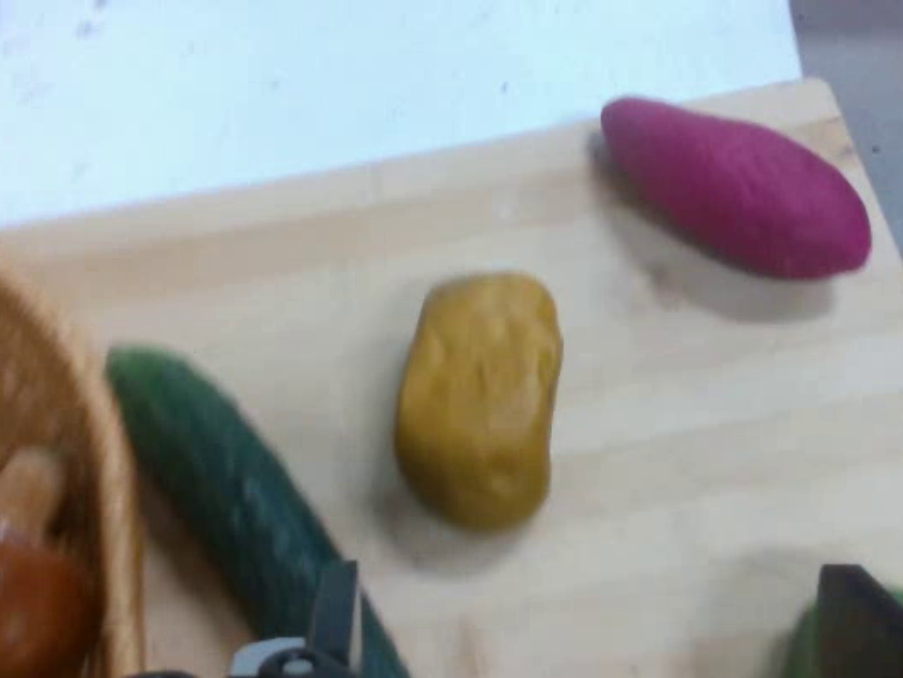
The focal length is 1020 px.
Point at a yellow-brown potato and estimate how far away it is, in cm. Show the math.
Position in the image: (484, 361)
Edges: (465, 526), (489, 274)
Span in pixels = sqrt((489 - 465)**2 + (526 - 274)**2) = 253 px
Physical span ~ 9.0 cm
Depth = focal length * physical span / span in pixels = 1020 * 9.0 / 253 = 36.3 cm
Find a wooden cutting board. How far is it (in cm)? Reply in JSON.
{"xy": [756, 425], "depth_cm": 38.1}
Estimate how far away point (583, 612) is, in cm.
35.9
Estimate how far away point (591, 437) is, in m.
0.381
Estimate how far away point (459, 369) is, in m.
0.343
